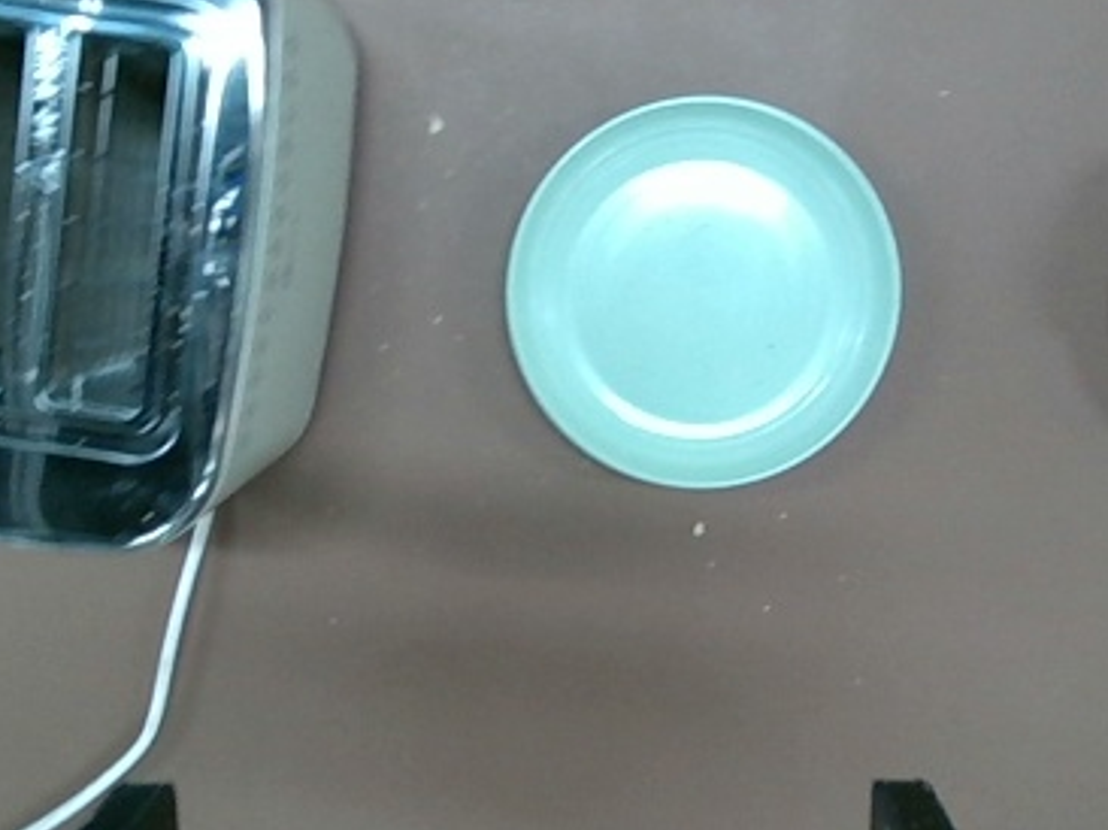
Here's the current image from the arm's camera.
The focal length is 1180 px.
estimated width of the pale mint-green plate located at column 703, row 280 (cm)	20.0
3D distance between the toaster located at column 92, row 159 and the pale mint-green plate located at column 703, row 280 (cm)	29.9
camera-to-toaster located at column 92, row 159 distance (cm)	43.9
